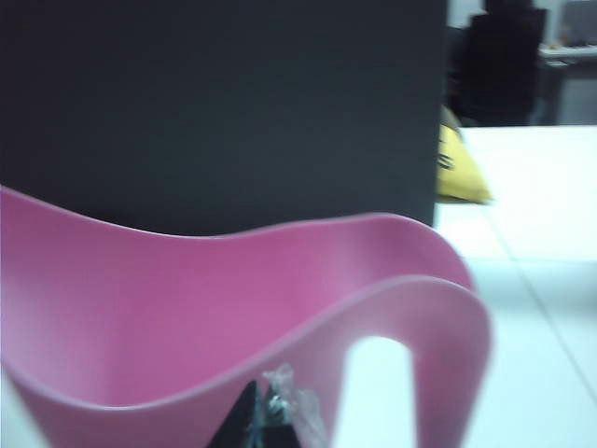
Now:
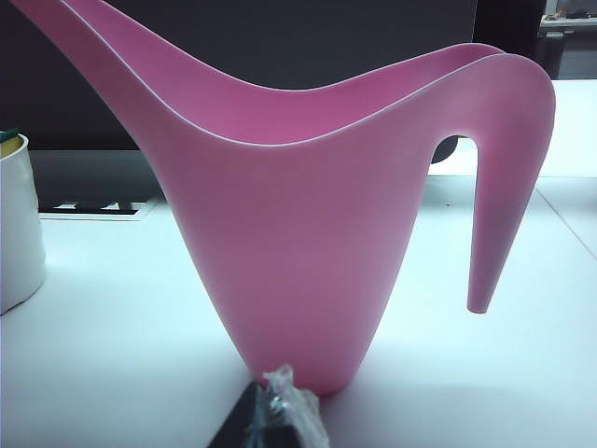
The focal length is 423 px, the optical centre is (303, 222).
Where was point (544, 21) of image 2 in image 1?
[542, 51]
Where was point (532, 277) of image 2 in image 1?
[515, 422]
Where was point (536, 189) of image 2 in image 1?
[527, 279]
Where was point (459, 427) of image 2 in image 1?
out of view
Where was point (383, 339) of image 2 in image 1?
out of view
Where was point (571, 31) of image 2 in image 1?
[572, 61]
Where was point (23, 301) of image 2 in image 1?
out of view
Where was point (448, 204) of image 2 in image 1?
hidden
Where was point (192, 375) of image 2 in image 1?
out of view
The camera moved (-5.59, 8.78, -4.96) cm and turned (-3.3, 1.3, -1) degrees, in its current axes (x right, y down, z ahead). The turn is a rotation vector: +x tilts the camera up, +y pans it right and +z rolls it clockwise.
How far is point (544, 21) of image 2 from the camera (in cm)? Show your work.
In image 1: (542, 51)
Lens distortion: small
Corrected for the turn = (542, 51) rotated by (3.3, -1.3, 1) degrees = (538, 29)
Disparity in y = 29 − 21 = 8 px, too small to triangulate
Estimated depth ≈ 337.9 cm
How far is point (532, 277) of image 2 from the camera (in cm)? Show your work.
In image 1: (515, 422)
Lens distortion: small
Corrected for the turn = (515, 422) rotated by (3.3, -1.3, 1) degrees = (495, 394)
Disparity in y = 394 − 277 = 117 px
Pixels from centre = 394 − 222 = 172 px
Depth = (focal length × move down − pixels from centre × move ahead) ÷ disparity = (423 × 8.78 − 172 × (-4.96)) ÷ 117 = (3713.94 − (-853.12)) ÷ 117 = 4567.06 ÷ 117 = 39.0 cm
